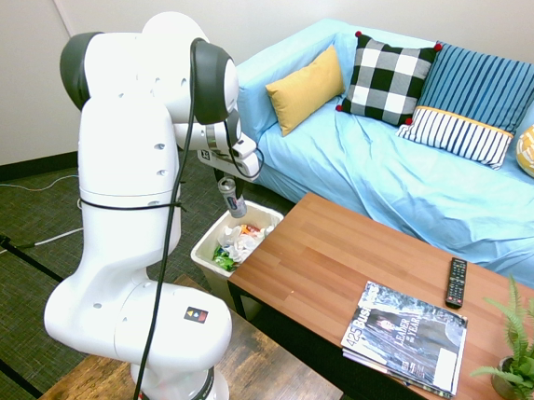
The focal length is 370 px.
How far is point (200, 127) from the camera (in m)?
0.829
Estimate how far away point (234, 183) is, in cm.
106.9
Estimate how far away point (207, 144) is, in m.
0.856
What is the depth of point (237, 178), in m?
1.049
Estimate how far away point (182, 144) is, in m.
0.848
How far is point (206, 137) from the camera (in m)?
0.839
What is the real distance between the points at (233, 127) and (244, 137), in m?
0.134
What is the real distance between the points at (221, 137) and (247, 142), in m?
0.137
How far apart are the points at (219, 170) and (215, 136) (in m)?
0.244
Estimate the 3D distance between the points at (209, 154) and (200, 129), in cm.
21.3
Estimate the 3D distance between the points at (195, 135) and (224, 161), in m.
0.194
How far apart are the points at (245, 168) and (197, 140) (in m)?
0.175
